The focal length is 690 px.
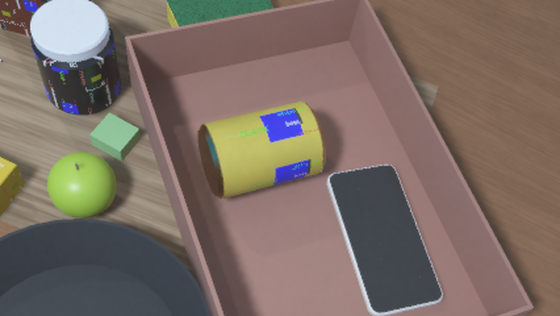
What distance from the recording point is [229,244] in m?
0.663

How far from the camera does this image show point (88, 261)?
0.635 m

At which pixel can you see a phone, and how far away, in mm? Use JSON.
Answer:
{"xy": [384, 241], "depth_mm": 673}

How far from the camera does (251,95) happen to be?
762 millimetres

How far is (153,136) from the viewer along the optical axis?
2.223 feet

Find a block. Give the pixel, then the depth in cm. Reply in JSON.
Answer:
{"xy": [115, 137], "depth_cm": 69.6}

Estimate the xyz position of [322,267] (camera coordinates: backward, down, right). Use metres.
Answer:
(-0.660, 0.106, 0.042)

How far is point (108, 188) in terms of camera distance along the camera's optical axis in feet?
2.096

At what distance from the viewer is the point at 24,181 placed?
672 mm

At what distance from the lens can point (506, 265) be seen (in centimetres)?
60.1

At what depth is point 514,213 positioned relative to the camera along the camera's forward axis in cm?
72.0
